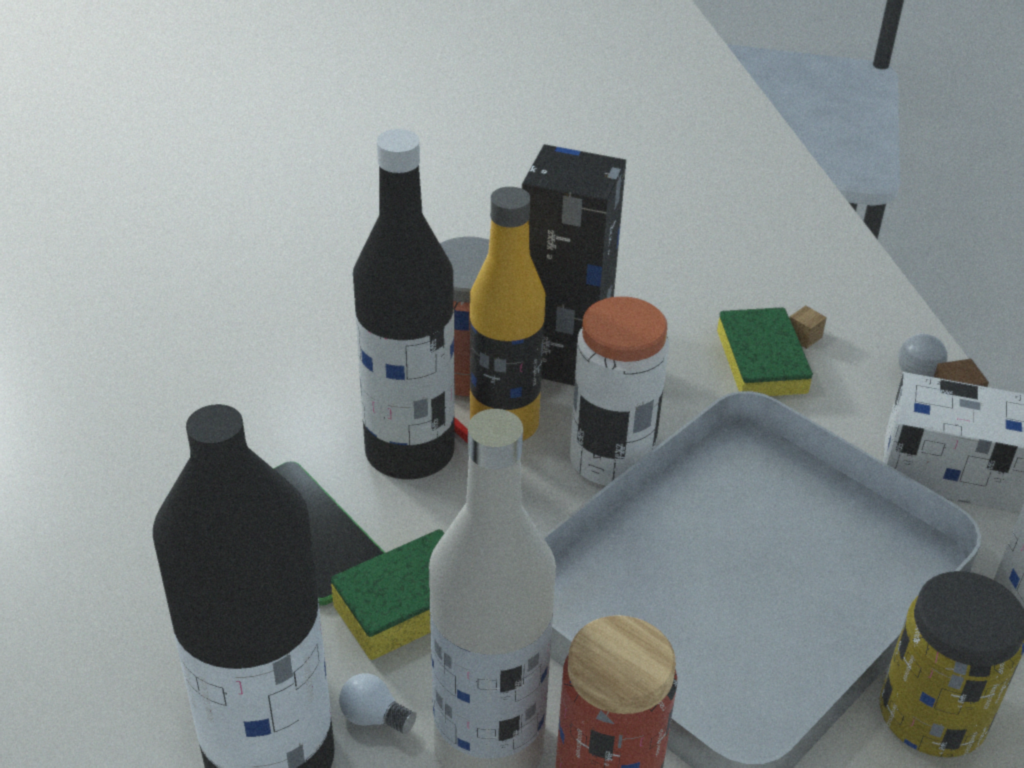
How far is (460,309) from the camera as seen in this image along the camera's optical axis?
114.2 cm

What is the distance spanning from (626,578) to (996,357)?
1.68m

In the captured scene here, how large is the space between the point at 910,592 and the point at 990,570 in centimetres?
7.4

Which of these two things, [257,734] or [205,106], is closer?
[257,734]

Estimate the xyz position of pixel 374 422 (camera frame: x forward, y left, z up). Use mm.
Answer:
(1106, 110, -31)

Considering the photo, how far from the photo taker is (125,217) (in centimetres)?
140.3

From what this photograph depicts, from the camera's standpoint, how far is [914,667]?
2.982 feet

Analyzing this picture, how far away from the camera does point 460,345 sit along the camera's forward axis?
116.7 centimetres

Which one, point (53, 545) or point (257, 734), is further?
point (53, 545)

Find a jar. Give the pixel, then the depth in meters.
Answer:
(953, 663), 0.885 meters

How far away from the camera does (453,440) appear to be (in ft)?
3.77

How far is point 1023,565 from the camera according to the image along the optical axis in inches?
40.08

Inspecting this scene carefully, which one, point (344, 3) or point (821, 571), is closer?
point (821, 571)

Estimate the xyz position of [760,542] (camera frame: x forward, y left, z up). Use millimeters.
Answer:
(1089, -197, -125)

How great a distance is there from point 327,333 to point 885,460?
51.0 cm

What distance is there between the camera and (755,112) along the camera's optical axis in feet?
5.20

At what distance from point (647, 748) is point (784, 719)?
16.4 centimetres

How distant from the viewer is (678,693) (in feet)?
3.22
